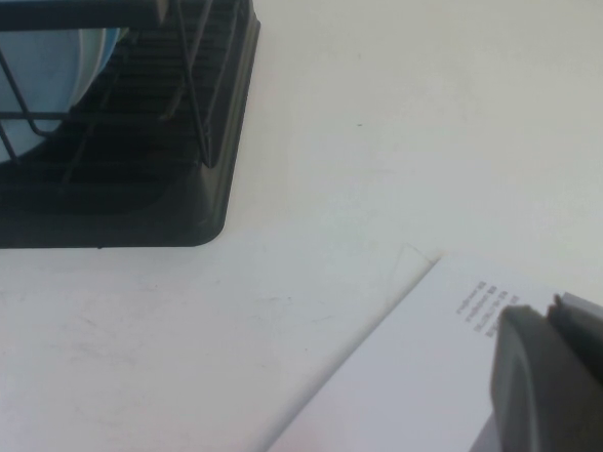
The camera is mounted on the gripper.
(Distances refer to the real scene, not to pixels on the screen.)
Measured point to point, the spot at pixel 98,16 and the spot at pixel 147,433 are 171 mm apart.
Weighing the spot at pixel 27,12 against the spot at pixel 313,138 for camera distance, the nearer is the spot at pixel 27,12.
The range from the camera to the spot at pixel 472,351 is 265 mm.
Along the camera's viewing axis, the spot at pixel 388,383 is 250 mm out.
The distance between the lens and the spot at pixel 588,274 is 306 mm.
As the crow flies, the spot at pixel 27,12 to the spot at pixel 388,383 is 215 mm.
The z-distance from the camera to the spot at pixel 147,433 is 241 mm.
